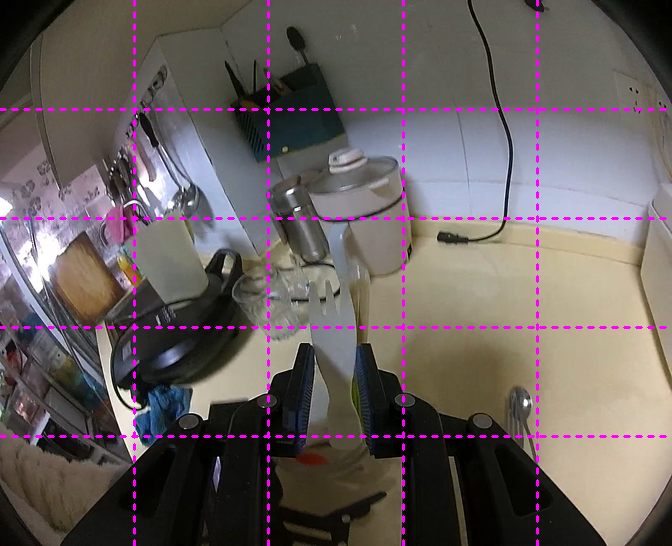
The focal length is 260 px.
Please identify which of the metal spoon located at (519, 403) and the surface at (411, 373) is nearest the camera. The metal spoon located at (519, 403).
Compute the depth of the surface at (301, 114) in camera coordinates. 397 millimetres.
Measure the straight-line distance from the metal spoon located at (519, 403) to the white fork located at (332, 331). 244 millimetres.
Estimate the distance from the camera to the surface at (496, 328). 302 millimetres.
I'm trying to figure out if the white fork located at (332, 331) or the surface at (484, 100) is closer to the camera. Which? The white fork located at (332, 331).
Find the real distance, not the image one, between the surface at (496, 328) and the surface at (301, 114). 474 millimetres.
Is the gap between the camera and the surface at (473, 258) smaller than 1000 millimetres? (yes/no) Yes.
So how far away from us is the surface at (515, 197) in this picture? 364 millimetres.
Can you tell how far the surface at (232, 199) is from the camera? 517 millimetres.
